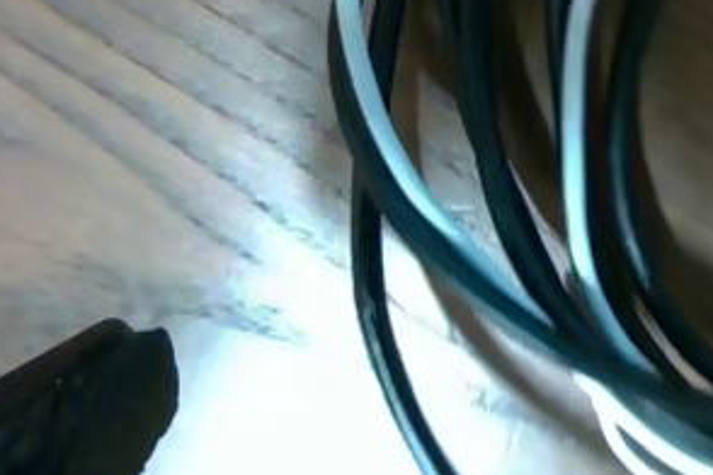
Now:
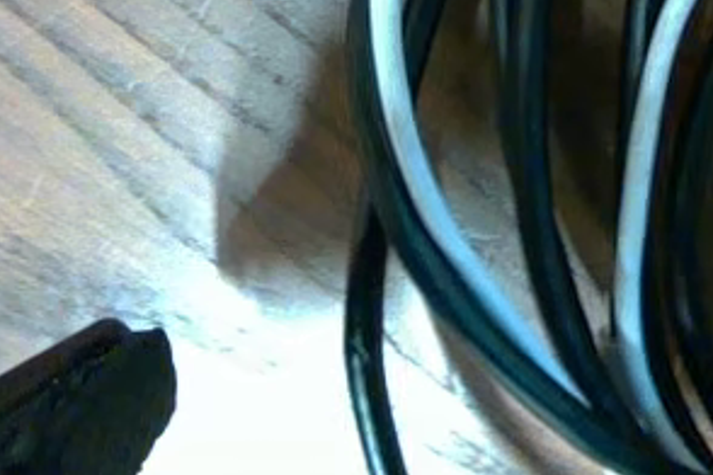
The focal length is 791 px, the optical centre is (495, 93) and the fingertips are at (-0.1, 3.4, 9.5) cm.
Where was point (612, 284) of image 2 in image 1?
[570, 234]
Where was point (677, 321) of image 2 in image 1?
[628, 257]
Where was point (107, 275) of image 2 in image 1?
[159, 278]
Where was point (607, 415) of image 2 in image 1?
[578, 340]
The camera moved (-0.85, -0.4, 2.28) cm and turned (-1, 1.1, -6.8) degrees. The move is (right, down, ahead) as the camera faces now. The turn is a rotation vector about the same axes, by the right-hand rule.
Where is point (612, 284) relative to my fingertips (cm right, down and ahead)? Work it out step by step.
Same point in image 1: (570, 234)
Lens distortion: small
Without the rotation = (570, 234) rotated by (1, -1.1, 6.8) degrees = (538, 227)
Shift in x = 538 - 612 = -74 px
Pixels from centre = 538 - 495 = 43 px
Depth = (focal length · move right - pixels from centre · move ahead) / shift = (791 · (-0.85) - 43 · 2.28) / (-74) = (-672.35 - 98.04) / (-74) = -770.39 / (-74) = 10.4 cm
Right of the camera = (x - centre x) · depth / focal length = (612 - 495) · 10.4 / 791 = 1.5 cm
Down from the camera = (y - centre y) · depth / focal length = (284 - 93) · 10.4 / 791 = 2.5 cm
Offset = (right, down, depth) - fingertips = (1.5, 2.5, 10.4) - (-0.1, 3.4, 9.5) = (1.6, -0.9, 0.9) cm
Between the fingers? maybe
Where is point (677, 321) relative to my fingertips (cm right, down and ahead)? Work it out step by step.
Same point in image 1: (628, 257)
Lens distortion: small
Without the rotation = (628, 257) rotated by (1, -1.1, 6.8) degrees = (593, 256)
Shift in x = 593 - 677 = -84 px
Pixels from centre = 593 - 495 = 98 px
Depth = (focal length · move right - pixels from centre · move ahead) / shift = (791 · (-0.85) - 98 · 2.28) / (-84) = (-672.35 - 223.44) / (-84) = -895.79 / (-84) = 10.7 cm
Right of the camera = (x - centre x) · depth / focal length = (677 - 495) · 10.7 / 791 = 2.5 cm
Down from the camera = (y - centre y) · depth / focal length = (321 - 93) · 10.7 / 791 = 3.1 cm
Offset = (right, down, depth) - fingertips = (2.5, 3.1, 10.7) - (-0.1, 3.4, 9.5) = (2.6, -0.3, 1.2) cm
Between the fingers? maybe
